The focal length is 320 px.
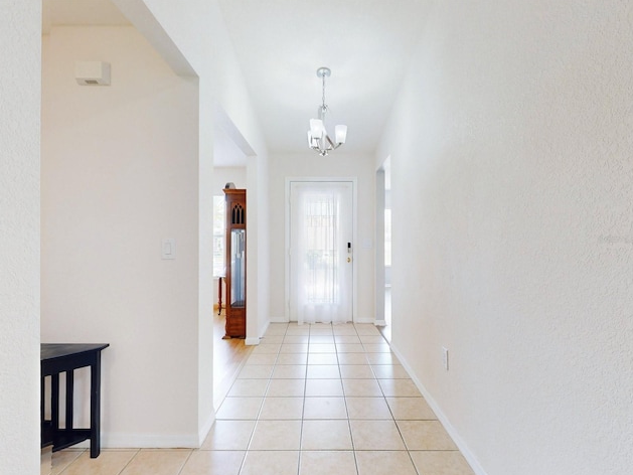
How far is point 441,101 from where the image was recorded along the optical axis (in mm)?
2076

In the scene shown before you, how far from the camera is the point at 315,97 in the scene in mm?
3225

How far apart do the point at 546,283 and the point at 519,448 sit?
26.5 inches

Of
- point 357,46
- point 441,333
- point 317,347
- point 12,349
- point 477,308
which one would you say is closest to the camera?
point 12,349

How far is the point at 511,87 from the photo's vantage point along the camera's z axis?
1.29 meters

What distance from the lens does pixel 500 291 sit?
137cm

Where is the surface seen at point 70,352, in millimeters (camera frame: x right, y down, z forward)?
(-1270, 596, 1644)

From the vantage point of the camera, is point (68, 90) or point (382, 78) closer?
point (68, 90)

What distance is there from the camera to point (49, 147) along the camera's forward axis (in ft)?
6.00

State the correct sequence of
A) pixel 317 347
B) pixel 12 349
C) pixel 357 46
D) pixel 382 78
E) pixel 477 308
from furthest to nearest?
1. pixel 317 347
2. pixel 382 78
3. pixel 357 46
4. pixel 477 308
5. pixel 12 349

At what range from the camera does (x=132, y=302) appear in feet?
5.95

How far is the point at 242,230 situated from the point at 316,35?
8.08 ft

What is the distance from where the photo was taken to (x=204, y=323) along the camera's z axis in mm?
1925

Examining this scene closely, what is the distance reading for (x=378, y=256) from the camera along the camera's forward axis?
466 centimetres

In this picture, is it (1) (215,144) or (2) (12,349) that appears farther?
(1) (215,144)

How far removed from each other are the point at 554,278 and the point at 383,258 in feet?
12.0

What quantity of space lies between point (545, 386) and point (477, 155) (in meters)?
1.04

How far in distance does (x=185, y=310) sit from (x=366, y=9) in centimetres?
221

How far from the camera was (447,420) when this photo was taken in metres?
1.94

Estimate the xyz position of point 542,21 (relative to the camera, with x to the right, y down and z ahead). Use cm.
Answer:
(77, -74, 110)

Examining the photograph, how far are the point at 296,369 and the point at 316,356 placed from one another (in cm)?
38

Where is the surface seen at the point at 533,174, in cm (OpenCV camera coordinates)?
(78, -22, 115)
